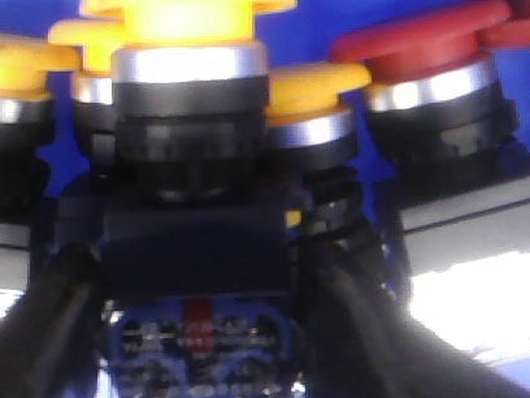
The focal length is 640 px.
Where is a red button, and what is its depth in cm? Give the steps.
Position in the image: (420, 47)
Opposite edges: (415, 17), (430, 74)
Size in the image = √((430 - 415)² + (74 - 17)²) = 59 px
Real size ≈ 1.2 cm
Depth = focal length × real size / size in the image = 640 × 1.2 / 59 = 13.0 cm
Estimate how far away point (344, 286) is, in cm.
9.5
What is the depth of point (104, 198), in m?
0.134
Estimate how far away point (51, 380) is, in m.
0.079
